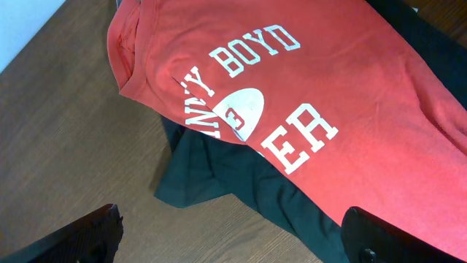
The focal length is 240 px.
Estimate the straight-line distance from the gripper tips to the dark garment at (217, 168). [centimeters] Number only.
21.2
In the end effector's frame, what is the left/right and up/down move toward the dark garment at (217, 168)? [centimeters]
left 1.9 / down 10.0
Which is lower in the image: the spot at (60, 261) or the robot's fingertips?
the spot at (60, 261)
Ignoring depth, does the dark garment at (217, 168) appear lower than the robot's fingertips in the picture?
no
